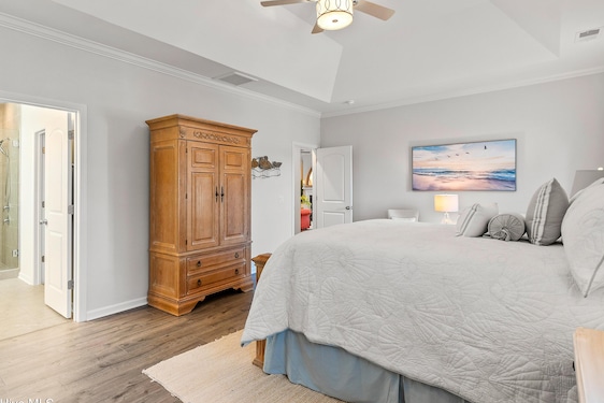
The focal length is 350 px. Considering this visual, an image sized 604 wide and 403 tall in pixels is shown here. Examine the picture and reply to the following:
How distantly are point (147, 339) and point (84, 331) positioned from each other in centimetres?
63

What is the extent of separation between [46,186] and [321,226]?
3.99 m

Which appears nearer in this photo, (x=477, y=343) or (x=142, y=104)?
(x=477, y=343)

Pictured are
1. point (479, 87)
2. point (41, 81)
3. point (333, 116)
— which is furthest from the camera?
point (333, 116)

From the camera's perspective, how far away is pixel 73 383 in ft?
7.32

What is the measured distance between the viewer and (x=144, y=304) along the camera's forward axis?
146 inches

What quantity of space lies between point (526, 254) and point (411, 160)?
154 inches

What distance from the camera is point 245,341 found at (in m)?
2.08

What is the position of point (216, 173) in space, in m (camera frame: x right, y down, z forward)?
(-0.94, -0.31, 3.79)

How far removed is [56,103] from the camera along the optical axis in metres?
3.02

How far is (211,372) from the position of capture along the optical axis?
2.33 meters

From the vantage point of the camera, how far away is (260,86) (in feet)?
15.0

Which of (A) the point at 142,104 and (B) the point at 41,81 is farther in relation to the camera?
(A) the point at 142,104

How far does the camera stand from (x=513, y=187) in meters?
4.55

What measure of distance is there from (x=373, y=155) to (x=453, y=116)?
1.34 m

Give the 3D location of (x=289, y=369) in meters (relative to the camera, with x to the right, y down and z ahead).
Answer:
(-0.08, 1.04, 2.17)

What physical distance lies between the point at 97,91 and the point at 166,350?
2.47 m

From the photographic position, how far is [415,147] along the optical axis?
5306mm

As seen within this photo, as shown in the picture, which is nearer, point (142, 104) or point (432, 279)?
point (432, 279)

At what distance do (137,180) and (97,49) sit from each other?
1.29 m

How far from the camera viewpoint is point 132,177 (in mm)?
3620

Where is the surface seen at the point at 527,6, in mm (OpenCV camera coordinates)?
(2110, -1823, 3210)

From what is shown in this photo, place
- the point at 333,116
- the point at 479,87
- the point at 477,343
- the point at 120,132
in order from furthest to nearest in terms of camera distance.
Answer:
the point at 333,116, the point at 479,87, the point at 120,132, the point at 477,343
